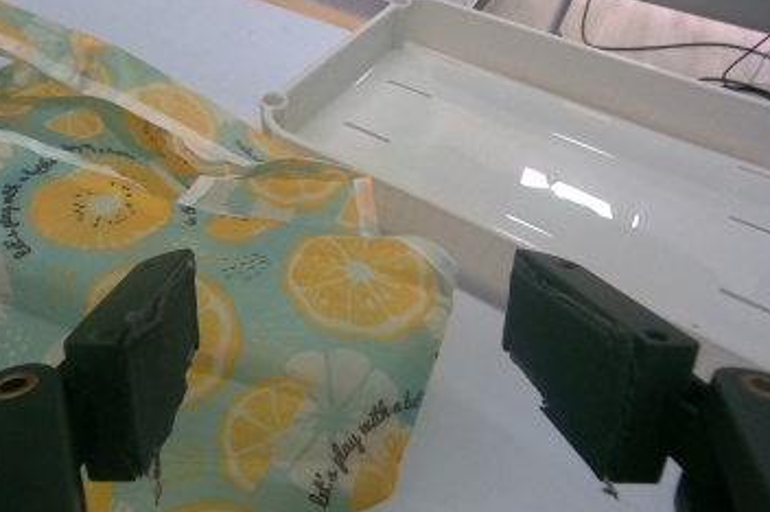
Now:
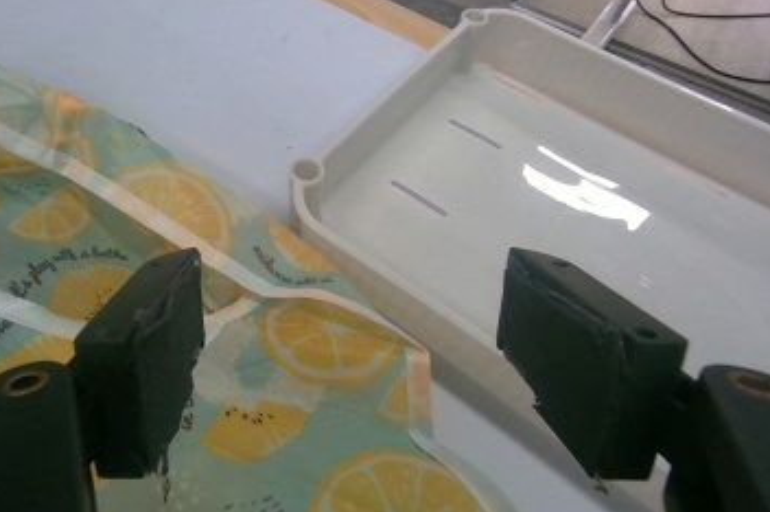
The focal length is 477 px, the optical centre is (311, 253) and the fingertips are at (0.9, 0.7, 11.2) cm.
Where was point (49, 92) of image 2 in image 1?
[74, 34]
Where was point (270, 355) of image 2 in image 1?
[251, 194]
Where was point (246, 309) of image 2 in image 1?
[231, 177]
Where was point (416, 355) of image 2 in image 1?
[361, 179]
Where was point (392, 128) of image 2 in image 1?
[342, 84]
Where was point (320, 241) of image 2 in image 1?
[288, 142]
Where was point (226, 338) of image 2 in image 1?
[217, 188]
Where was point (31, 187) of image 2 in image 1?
[58, 105]
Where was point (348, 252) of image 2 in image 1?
[311, 150]
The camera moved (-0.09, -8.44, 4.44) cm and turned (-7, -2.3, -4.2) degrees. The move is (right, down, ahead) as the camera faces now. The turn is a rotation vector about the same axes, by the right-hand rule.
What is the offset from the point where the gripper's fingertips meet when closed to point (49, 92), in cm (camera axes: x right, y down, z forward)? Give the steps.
Match in image 1: (74, 34)
Lens distortion: small
Without the rotation = (74, 34) rotated by (7, 2.3, 4.2) degrees = (102, -53)
Shift in y = -53 - 92 = -145 px
Pixels from centre = -53 - 253 = -306 px
Depth = (focal length * move down - pixels from centre * move ahead) / shift = (477 * (-8.44) - (-306) * 4.44) / (-145) = (-4025.88 - (-1358.64)) / (-145) = -2667.24 / (-145) = 18.4 cm
Right of the camera = (x - centre x) * depth / focal length = (49 - 311) * 18.4 / 477 = -10.1 cm
Down from the camera = (y - centre y) * depth / focal length = (92 - 253) * 18.4 / 477 = -6.2 cm
Offset = (right, down, depth) - fingertips = (-10.1, -6.2, 18.4) - (0.9, 0.7, 11.2) = (-11.0, -6.9, 7.2) cm
Between the fingers? no
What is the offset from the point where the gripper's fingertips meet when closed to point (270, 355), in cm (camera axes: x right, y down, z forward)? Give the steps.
Match in image 1: (251, 194)
Lens distortion: small
Without the rotation = (251, 194) rotated by (7, 2.3, 4.2) degrees = (276, 130)
Shift in y = 130 - 355 = -225 px
Pixels from centre = 130 - 253 = -123 px
Depth = (focal length * move down - pixels from centre * move ahead) / shift = (477 * (-8.44) - (-123) * 4.44) / (-225) = (-4025.88 - (-546.12)) / (-225) = -3479.76 / (-225) = 15.5 cm
Right of the camera = (x - centre x) * depth / focal length = (270 - 311) * 15.5 / 477 = -1.3 cm
Down from the camera = (y - centre y) * depth / focal length = (355 - 253) * 15.5 / 477 = 3.3 cm
Offset = (right, down, depth) - fingertips = (-1.3, 3.3, 15.5) - (0.9, 0.7, 11.2) = (-2.2, 2.6, 4.3) cm
Between the fingers? no
